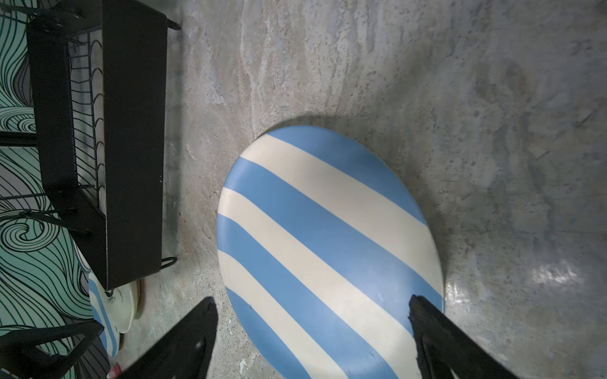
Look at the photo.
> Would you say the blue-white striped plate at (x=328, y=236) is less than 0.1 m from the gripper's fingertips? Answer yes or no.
yes
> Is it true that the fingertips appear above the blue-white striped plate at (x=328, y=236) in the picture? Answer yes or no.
no
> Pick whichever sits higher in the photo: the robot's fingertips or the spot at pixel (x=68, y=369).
the robot's fingertips
